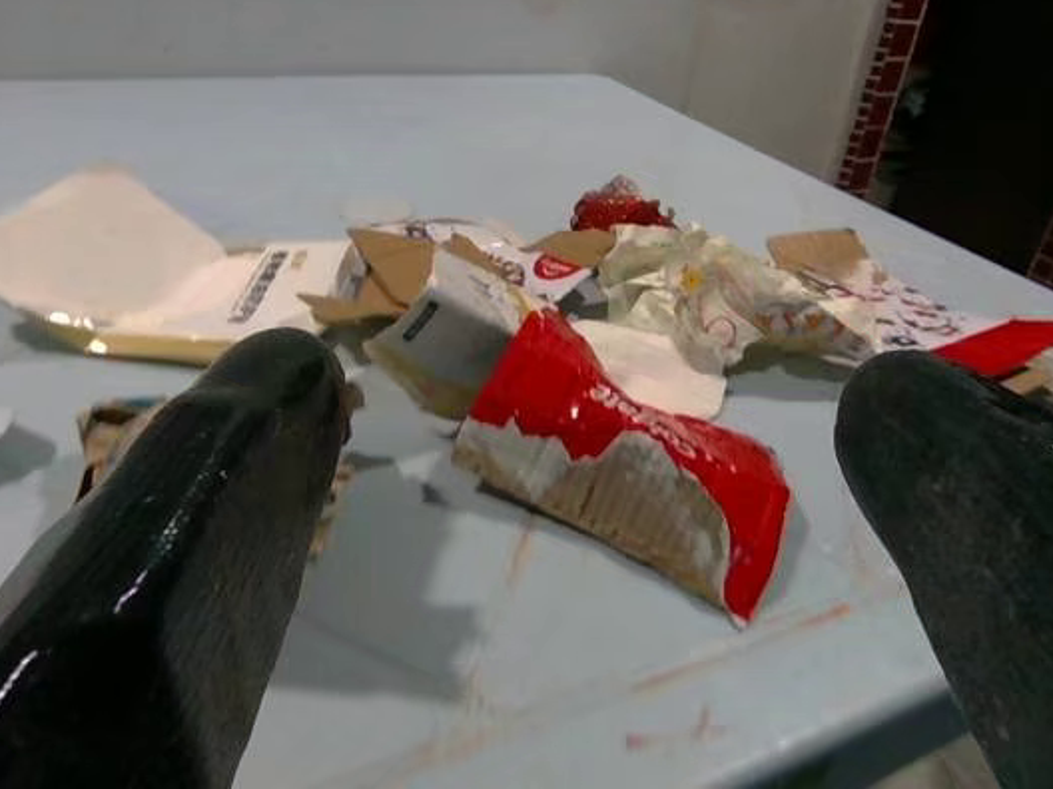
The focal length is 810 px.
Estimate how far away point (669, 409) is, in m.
0.335
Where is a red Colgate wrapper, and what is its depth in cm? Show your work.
Pixel: (679, 491)
Edge pixels: (489, 379), (776, 551)
Size in pixels = √((776 - 489)² + (551 - 379)²) = 335 px
Physical size ≈ 11.2 cm
Depth = focal length × physical size / size in pixels = 810 × 11.2 / 335 = 27.1 cm
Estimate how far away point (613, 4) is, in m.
0.964
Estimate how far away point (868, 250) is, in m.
0.556
